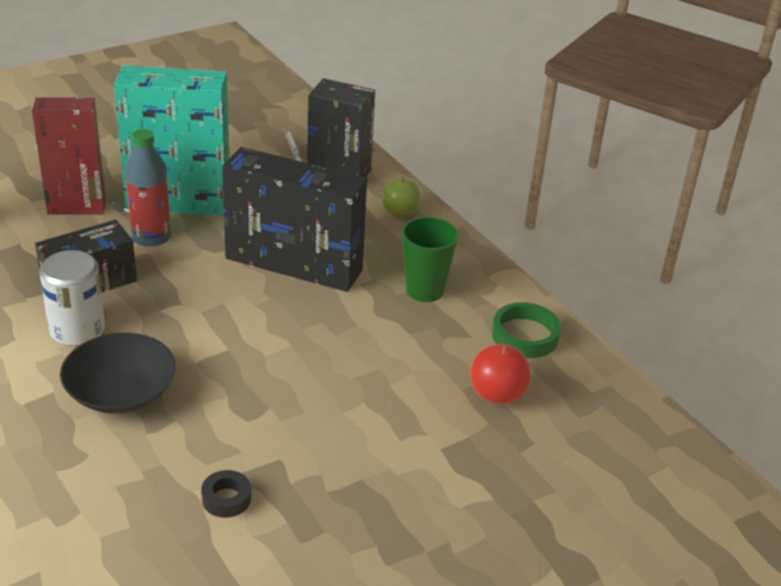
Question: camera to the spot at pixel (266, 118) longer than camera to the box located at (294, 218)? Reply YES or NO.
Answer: YES

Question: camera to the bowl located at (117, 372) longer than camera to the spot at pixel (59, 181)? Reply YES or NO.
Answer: NO

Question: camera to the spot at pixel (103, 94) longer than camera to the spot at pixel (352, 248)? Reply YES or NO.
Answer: YES

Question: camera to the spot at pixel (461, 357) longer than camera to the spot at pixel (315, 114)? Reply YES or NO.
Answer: NO

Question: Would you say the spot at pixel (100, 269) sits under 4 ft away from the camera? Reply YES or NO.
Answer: NO

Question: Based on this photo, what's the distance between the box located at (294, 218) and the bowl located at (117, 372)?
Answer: About 1 ft

